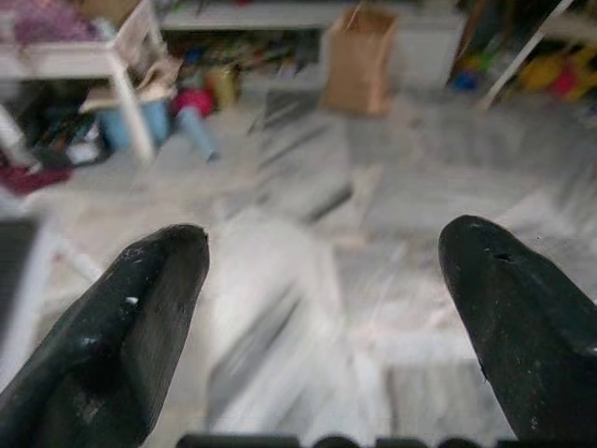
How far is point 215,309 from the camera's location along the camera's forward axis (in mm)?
927

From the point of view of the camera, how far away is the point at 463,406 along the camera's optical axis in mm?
814

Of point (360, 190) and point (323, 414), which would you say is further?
point (360, 190)

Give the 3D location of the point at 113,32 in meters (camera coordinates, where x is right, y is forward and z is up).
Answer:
(-0.544, 1.093, 0.555)

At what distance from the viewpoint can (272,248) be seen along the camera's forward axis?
1.050 meters

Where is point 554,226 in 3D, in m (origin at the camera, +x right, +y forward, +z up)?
(0.765, 1.141, -0.007)

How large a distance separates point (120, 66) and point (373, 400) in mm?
1094

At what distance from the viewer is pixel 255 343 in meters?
0.878

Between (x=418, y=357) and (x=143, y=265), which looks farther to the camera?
(x=418, y=357)

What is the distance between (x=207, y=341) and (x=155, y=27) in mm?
1127

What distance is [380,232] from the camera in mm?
1096

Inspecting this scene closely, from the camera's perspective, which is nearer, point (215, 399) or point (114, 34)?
point (215, 399)

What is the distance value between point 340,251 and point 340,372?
32.6 centimetres

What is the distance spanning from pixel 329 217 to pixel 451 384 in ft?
1.767

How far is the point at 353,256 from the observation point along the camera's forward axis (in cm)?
103.8

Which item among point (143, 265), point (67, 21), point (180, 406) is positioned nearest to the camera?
point (143, 265)

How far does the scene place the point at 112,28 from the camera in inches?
43.31

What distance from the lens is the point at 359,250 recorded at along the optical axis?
3.449ft

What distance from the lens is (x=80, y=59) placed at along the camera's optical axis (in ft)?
3.420

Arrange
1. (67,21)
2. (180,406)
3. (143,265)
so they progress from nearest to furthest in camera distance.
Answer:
(143,265), (180,406), (67,21)

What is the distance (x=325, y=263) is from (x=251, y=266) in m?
0.196

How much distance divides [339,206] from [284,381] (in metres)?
0.539

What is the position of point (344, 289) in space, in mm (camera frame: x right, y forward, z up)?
(110, 970, -168)
